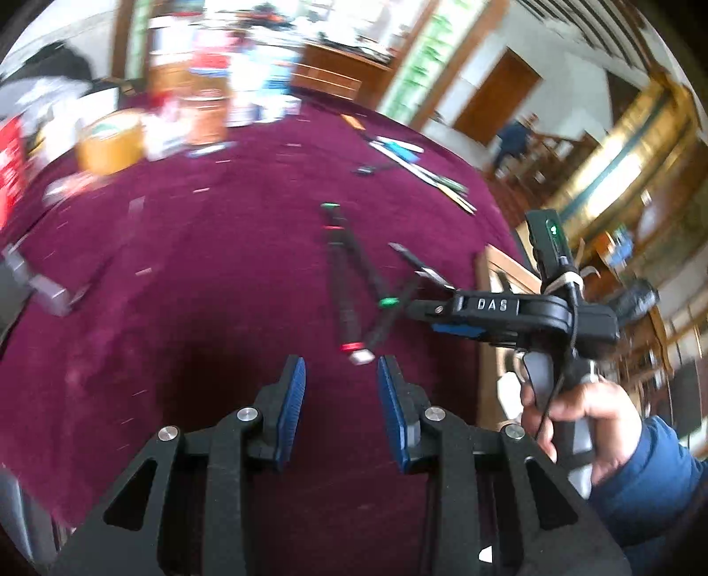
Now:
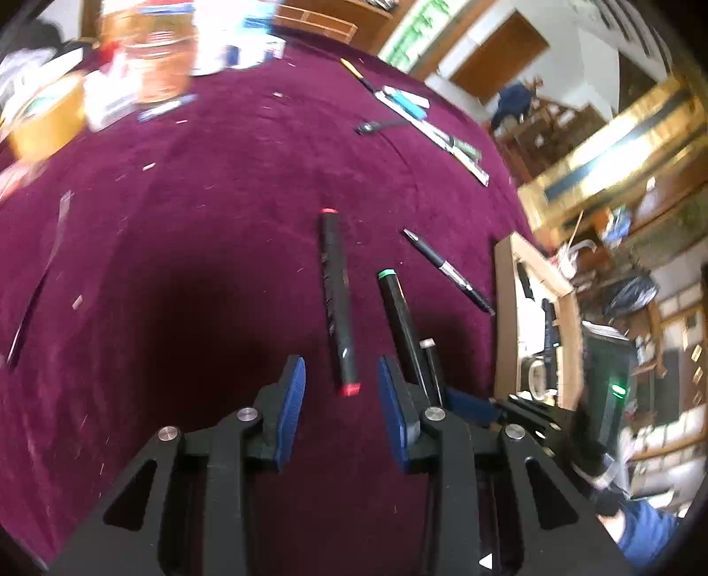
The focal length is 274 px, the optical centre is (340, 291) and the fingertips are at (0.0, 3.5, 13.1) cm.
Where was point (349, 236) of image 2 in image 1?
[350, 249]
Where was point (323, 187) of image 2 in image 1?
[330, 213]
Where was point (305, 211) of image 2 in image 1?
[315, 230]
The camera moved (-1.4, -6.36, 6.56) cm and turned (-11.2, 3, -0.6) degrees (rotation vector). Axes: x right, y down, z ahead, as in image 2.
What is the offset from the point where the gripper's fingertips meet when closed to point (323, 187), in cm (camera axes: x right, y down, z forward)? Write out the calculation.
Same point in image 1: (330, 213)
Lens distortion: too large to triangulate
Estimated depth ≈ 24.4 cm
Right of the camera ≈ -1.6 cm
Down from the camera ≈ -9.7 cm
Offset = (right, down, depth) - fingertips = (-1.6, -9.7, 24.4) - (0.0, 3.5, 13.1) = (-1.6, -13.2, 11.3) cm
Between the fingers? no
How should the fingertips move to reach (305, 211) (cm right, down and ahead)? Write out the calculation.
Same point in image 1: (315, 230)
Lens distortion: small
Without the rotation = (315, 230) rotated by (11.2, -3, 0.6) degrees = (299, 169)
Shift in y = 169 - 211 = -42 px
Pixels from centre = 169 - 291 = -122 px
Depth = (focal length * move down - pixels from centre * move ahead) / shift = (274 * (-6.36) - (-122) * 6.56) / (-42) = (-1742.64 - (-800.32)) / (-42) = -942.32 / (-42) = 22.4 cm
Right of the camera ≈ -3.0 cm
Down from the camera ≈ -6.8 cm
Offset = (right, down, depth) - fingertips = (-3.0, -6.8, 22.4) - (0.0, 3.5, 13.1) = (-3.0, -10.3, 9.3) cm
Between the fingers? no
